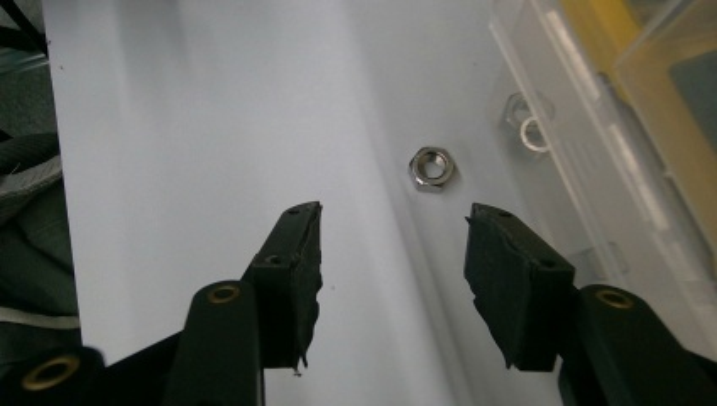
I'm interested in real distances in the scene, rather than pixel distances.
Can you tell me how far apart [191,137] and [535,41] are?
0.187 metres

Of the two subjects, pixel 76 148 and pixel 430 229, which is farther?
pixel 76 148

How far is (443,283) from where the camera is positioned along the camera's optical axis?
0.601ft

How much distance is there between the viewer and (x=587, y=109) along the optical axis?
0.296 feet

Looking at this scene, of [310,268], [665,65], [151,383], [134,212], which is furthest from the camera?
[134,212]

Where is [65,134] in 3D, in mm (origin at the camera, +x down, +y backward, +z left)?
(-42, -223, 179)

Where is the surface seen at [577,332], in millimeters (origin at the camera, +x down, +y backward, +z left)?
(24, -69, -41)

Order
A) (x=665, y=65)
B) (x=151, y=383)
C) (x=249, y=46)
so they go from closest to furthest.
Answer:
(x=151, y=383) → (x=665, y=65) → (x=249, y=46)

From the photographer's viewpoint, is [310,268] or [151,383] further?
[310,268]

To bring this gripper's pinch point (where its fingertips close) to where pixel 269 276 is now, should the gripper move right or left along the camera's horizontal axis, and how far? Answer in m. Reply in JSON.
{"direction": "left", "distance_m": 0.026}

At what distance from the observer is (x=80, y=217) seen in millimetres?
209

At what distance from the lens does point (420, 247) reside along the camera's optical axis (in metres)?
0.188

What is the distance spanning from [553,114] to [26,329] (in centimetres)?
37.9

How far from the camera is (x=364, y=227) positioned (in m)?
0.194

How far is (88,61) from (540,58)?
0.878ft

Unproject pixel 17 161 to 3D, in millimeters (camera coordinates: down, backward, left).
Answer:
(-39, -347, 323)

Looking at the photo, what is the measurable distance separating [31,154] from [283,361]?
0.429 meters

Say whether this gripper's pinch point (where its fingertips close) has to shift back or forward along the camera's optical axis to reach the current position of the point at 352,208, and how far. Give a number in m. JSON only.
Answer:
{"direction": "forward", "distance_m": 0.084}

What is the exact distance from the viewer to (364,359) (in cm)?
17.7

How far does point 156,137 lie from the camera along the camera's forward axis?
21.8 centimetres

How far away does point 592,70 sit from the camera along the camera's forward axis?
0.301ft

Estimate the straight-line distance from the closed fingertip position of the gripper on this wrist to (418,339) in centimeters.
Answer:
9.0

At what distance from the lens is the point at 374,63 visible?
21.9 cm

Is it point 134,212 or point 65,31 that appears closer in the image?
point 134,212

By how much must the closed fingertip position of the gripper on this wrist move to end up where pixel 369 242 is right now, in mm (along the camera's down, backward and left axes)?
(14, -79, 3)

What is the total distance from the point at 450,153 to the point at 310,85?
9.2 centimetres
